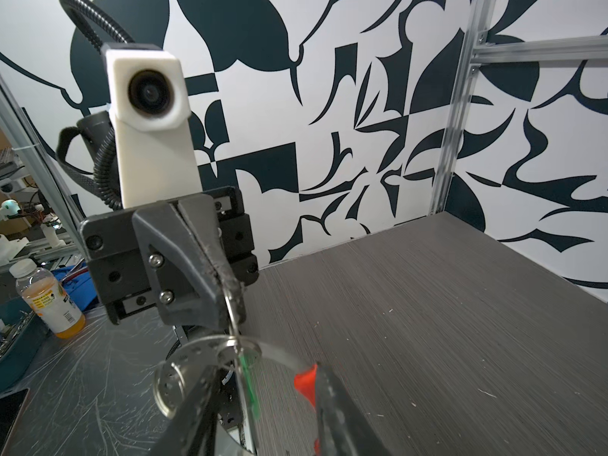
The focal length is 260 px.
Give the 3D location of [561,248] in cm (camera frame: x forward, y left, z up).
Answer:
(66.0, -56.6, -4.3)

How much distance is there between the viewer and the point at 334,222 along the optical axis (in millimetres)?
831

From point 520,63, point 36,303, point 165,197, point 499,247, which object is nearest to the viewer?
point 165,197

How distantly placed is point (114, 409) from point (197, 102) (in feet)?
1.94

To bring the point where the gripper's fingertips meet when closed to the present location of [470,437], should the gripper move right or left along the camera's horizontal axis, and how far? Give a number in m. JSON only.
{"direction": "right", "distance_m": 0.250}

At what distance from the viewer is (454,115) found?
79.1cm

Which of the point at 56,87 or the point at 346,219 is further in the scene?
the point at 346,219

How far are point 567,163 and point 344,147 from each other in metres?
0.46

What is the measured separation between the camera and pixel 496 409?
1.421ft

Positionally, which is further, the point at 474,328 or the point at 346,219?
the point at 346,219

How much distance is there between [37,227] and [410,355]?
1373 mm

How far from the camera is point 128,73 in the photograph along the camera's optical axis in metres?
0.10

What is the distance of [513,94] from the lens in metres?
0.67

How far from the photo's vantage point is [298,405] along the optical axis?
0.43 metres

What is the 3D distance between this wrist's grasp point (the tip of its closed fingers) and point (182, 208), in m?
0.09

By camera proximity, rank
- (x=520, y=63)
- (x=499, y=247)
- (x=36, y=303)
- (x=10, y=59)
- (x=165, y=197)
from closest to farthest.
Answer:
(x=165, y=197)
(x=10, y=59)
(x=36, y=303)
(x=520, y=63)
(x=499, y=247)

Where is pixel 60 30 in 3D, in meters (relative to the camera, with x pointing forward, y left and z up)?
(0.396, 0.428, 0.328)

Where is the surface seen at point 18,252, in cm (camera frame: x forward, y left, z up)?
(81.3, 107.5, -8.4)

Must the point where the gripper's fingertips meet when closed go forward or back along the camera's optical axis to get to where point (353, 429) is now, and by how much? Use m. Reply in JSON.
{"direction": "back", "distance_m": 0.027}

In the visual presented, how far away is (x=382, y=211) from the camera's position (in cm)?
88.1

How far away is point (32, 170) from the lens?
0.44 meters

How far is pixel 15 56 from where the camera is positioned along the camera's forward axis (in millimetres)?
385

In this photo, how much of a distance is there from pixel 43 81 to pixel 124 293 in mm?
553

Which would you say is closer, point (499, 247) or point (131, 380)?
point (131, 380)

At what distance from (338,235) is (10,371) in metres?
0.86

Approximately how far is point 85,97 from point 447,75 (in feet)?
2.83

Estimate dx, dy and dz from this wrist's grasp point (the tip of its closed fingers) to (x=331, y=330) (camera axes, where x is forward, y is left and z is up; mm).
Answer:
(455, -67, -152)
